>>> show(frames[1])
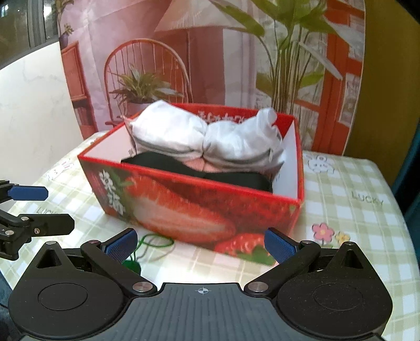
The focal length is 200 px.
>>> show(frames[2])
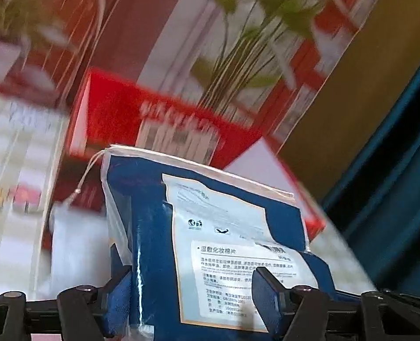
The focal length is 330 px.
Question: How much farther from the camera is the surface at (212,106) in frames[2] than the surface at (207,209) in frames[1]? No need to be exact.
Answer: 49 centimeters

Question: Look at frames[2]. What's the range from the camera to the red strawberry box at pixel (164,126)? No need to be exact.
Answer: 48 centimeters

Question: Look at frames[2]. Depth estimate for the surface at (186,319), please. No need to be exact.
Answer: 12 centimeters

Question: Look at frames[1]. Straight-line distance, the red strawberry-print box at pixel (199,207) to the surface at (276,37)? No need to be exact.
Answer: 48 centimeters

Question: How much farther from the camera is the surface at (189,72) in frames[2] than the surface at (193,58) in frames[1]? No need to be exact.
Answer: 14 centimeters

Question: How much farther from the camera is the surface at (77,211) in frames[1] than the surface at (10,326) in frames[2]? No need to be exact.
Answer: 28 centimeters

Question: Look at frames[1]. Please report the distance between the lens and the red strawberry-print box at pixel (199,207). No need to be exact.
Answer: 21 centimeters

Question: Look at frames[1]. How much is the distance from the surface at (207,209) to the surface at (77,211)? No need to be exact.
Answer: 30 centimeters

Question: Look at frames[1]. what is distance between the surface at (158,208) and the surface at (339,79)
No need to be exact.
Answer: 54 centimeters

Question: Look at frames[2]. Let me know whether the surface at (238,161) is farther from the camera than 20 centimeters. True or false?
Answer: true

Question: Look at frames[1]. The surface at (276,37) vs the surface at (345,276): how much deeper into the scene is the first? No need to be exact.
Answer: 33 centimeters

